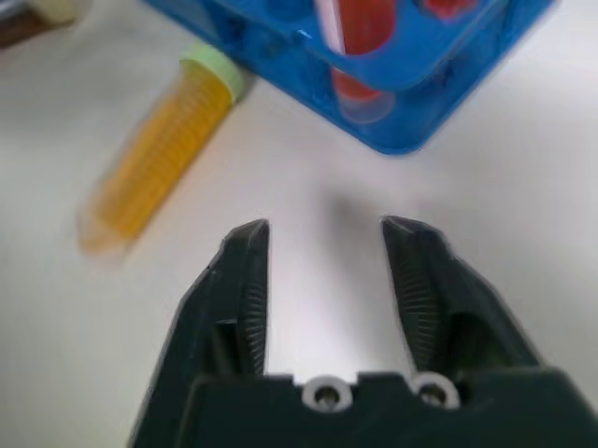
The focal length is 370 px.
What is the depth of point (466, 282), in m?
0.07
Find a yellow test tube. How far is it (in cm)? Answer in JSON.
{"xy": [166, 142], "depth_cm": 18.5}
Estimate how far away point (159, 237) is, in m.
0.18
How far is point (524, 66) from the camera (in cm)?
17.0
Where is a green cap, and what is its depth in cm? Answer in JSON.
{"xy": [204, 55], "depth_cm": 19.4}
